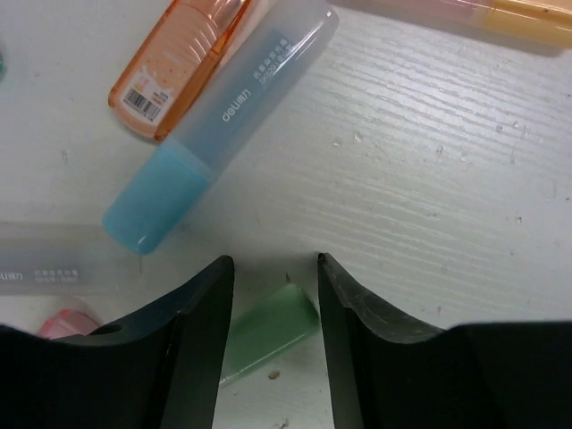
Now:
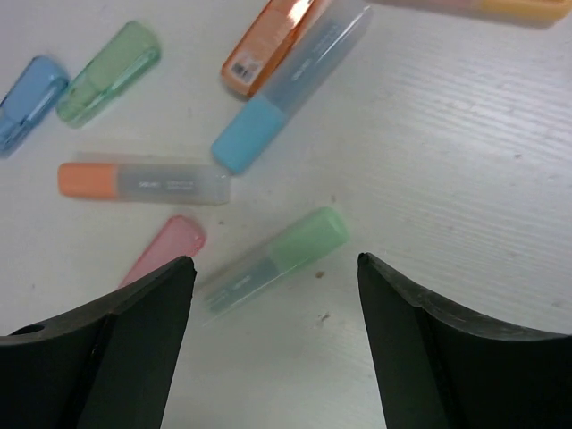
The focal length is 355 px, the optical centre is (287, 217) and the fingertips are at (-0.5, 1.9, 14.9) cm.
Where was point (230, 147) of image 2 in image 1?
[132, 215]
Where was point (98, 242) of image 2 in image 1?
out of view
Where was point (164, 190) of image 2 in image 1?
[33, 283]
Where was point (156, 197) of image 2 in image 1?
[22, 289]
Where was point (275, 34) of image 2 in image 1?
[191, 46]
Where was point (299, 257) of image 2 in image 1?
[255, 356]
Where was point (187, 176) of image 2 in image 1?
[67, 260]
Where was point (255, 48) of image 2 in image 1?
[160, 67]
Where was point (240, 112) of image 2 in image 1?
[145, 165]
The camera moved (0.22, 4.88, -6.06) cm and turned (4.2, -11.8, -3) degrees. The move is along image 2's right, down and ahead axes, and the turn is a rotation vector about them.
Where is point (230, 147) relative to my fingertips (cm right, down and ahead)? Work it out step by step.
Same point in image 1: (132, 215)
Lens distortion: small
Without the rotation = (132, 215) rotated by (-4.2, 11.8, 3) degrees = (212, 235)
Disparity in y = 235 - 147 = 88 px
Pixels from centre = 235 - 217 = 18 px
Depth = (focal length * move down - pixels from centre * move ahead) / disparity = (355 * 4.88 - 18 * (-6.06)) / 88 = (1732.4 - (-109.08)) / 88 = 1841.48 / 88 = 20.9 cm
Right of the camera = (x - centre x) * depth / focal length = (230 - 287) * 20.9 / 355 = -3.4 cm
Down from the camera = (y - centre y) * depth / focal length = (147 - 217) * 20.9 / 355 = -4.1 cm
Offset = (right, down, depth) - fingertips = (-3.4, -4.1, 20.9) - (-0.5, 1.9, 14.9) = (-2.9, -6.0, 6.0) cm
Is that point where the fingertips would close? no
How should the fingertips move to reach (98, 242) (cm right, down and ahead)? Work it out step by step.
Same point in image 1: out of view, so can't triangulate
Depth ~ 24.5 cm
Right of the camera ~ -13.2 cm
Down from the camera ~ 1.8 cm
Offset = (right, down, depth) - fingertips = (-13.2, 1.8, 24.5) - (-0.5, 1.9, 14.9) = (-12.7, -0.1, 9.6) cm
Is that point where the fingertips would close? no
